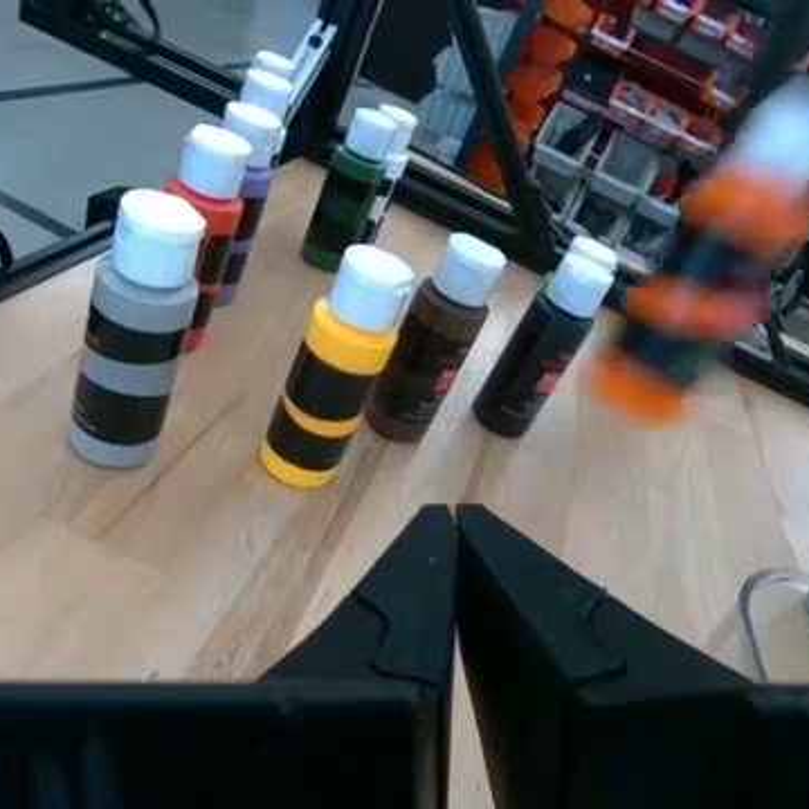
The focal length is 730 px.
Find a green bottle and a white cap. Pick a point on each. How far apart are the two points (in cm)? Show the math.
Green bottle: pixel (358, 165), depth ≈ 43.9 cm
White cap: pixel (158, 221), depth ≈ 22.4 cm
Gap across the image ≈ 10.5 cm
Depth gap = 43.9 - 22.4 = 21.5 cm
Straight-line distance = √(gap across the image² + depth gap²) = √(10.5² + 21.5²) = 23.9 cm
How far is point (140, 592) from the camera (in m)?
0.234
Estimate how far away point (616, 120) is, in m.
2.101
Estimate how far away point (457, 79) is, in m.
2.452
